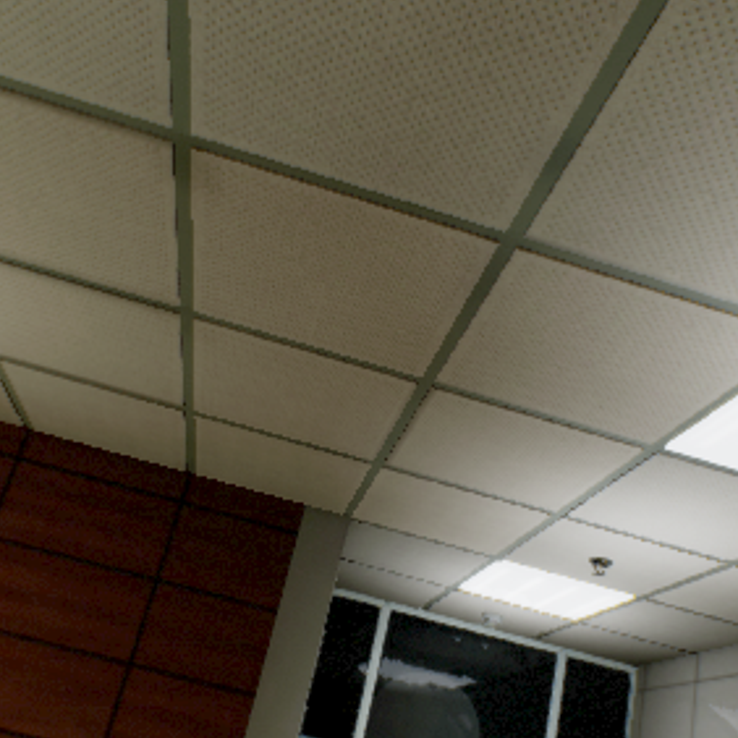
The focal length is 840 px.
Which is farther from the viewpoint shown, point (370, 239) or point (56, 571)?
point (56, 571)

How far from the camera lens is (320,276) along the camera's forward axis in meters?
2.94

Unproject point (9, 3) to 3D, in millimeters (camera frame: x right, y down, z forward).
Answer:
(-899, -888, 2212)

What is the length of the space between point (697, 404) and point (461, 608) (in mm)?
3966

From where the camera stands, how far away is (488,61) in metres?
2.04

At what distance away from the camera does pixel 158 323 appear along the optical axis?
3501mm

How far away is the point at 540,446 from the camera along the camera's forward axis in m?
3.72

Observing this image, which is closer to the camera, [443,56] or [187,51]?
[443,56]

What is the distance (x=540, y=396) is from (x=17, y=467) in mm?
3258

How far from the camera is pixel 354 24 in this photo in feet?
6.69

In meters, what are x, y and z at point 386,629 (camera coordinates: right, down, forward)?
(0.14, 2.23, 6.85)

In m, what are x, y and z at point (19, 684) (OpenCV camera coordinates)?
(-1.94, 1.76, 4.42)

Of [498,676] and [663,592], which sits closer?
[663,592]

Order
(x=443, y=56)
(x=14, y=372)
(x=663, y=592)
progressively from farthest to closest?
(x=663, y=592) → (x=14, y=372) → (x=443, y=56)

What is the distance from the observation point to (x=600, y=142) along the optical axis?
217 cm

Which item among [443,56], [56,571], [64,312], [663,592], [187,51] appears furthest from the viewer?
[663,592]

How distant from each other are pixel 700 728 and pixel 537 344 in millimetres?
4389

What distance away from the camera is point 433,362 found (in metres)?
3.31

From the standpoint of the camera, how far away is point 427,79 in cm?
212

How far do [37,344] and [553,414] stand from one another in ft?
7.79

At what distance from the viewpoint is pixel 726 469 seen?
3555 mm

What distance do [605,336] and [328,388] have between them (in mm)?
1281

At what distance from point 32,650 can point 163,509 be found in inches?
42.6
